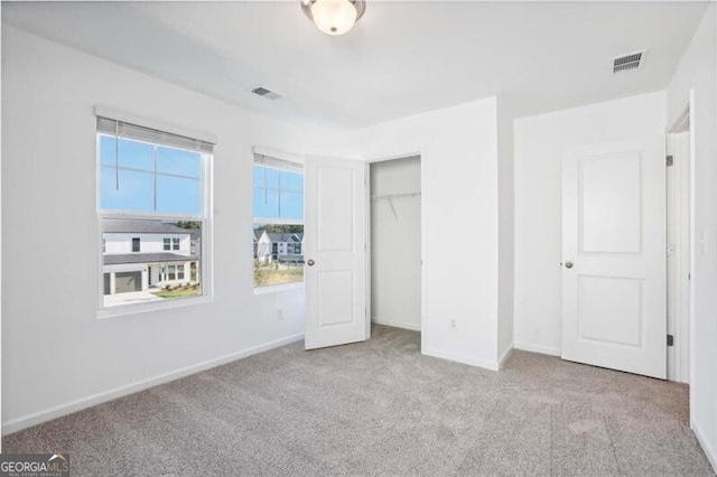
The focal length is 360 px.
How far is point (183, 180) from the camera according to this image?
3.08 m

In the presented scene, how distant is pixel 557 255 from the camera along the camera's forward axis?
138 inches

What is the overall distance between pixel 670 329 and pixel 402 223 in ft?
9.08

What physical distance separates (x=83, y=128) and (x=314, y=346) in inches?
104

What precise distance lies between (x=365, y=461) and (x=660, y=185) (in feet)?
10.2

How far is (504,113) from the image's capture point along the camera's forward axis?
3.34 meters

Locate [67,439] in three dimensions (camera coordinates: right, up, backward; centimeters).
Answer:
(-167, -116, -208)

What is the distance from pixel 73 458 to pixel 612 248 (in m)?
4.06

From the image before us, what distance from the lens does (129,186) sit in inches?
108

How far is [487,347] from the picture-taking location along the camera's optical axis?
318 centimetres

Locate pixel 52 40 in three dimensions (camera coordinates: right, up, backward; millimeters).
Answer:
(-1930, 1245, -2275)

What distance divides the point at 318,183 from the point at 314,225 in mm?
450

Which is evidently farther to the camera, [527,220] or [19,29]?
[527,220]

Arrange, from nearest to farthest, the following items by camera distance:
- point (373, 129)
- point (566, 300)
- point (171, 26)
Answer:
1. point (171, 26)
2. point (566, 300)
3. point (373, 129)

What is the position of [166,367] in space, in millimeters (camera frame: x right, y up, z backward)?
(-1535, -1034, -2887)

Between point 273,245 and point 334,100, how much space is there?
1.63m

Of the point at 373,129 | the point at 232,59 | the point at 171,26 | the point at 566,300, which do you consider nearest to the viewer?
the point at 171,26

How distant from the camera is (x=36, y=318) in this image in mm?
2238

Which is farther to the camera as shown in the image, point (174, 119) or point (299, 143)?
point (299, 143)

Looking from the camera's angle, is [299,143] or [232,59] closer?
[232,59]

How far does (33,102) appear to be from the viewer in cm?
222

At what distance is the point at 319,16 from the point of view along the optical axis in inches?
71.5

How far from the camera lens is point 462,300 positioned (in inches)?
132
